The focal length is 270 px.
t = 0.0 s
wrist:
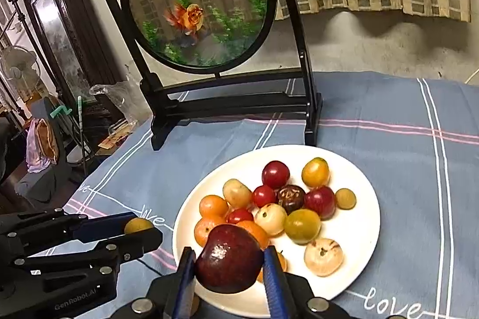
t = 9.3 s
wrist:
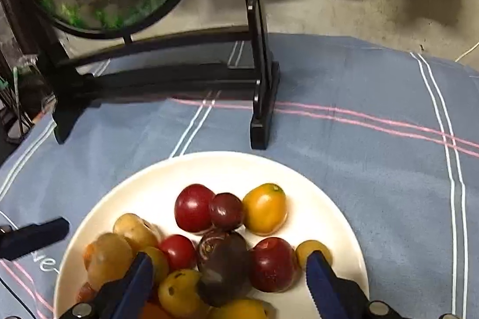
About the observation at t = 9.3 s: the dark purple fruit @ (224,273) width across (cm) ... 4.1
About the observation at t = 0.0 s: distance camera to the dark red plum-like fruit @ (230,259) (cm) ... 10.8
